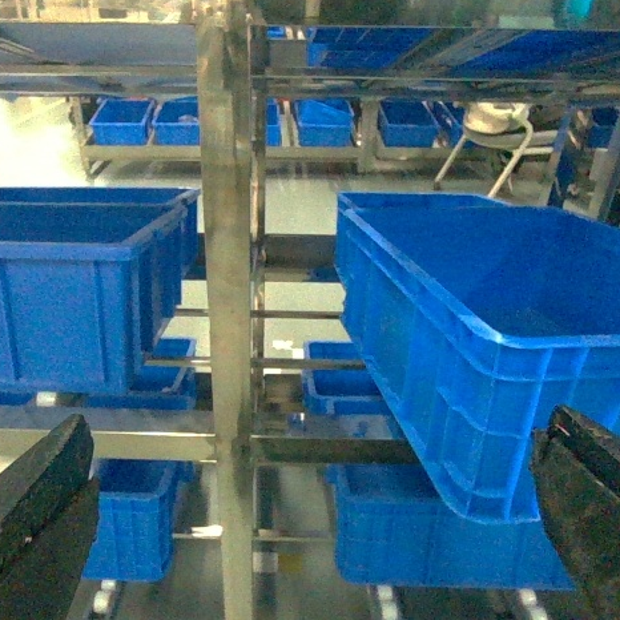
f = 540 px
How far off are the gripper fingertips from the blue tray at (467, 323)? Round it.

roughly 12 inches

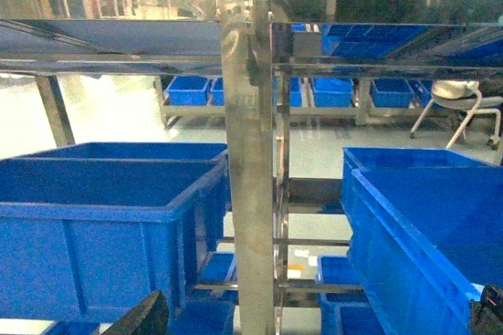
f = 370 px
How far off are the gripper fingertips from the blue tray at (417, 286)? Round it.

roughly 12 inches

